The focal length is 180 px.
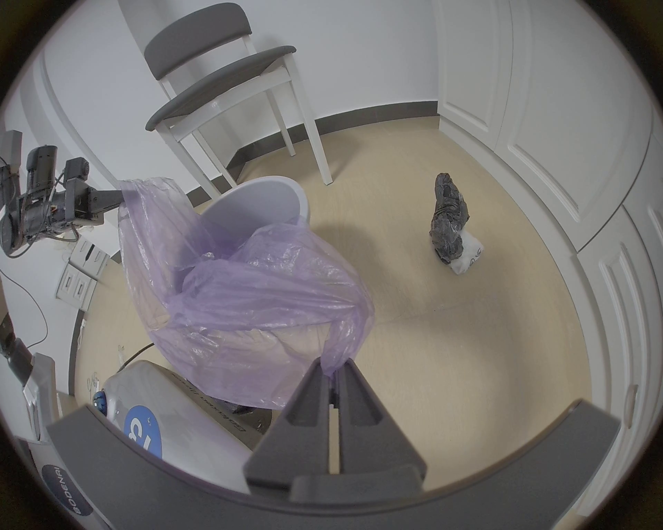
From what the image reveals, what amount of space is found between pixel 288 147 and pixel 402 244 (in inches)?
28.59

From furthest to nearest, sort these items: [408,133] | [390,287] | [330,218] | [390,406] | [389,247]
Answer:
[408,133], [330,218], [389,247], [390,287], [390,406]

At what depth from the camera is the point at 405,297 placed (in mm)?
351

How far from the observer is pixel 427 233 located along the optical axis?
41.2cm

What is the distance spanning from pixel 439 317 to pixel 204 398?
407mm

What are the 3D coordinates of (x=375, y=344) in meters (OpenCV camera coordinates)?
(0.084, 0.152, 0.321)

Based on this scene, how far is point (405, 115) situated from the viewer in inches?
30.15

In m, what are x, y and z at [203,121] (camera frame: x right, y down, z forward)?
(-0.293, -0.331, 0.283)

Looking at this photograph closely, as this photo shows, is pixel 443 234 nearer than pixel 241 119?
Yes

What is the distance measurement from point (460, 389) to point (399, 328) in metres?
0.168

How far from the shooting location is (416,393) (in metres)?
0.259

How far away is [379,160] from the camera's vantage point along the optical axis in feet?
2.001

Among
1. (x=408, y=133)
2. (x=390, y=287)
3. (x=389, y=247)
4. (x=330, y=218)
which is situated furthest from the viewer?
(x=408, y=133)

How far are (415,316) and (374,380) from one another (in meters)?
0.147

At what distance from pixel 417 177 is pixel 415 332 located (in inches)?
18.87

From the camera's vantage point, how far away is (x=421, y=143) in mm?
621

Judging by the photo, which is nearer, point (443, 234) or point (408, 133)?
point (443, 234)

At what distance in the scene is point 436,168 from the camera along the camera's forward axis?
52.2cm

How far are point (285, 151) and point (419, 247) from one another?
0.853 metres

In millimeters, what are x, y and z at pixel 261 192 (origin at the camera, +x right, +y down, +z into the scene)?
(-116, -122, 273)

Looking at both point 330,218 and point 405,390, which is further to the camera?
point 330,218

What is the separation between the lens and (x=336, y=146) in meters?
0.738

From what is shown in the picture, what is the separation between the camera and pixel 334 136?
80.9 cm
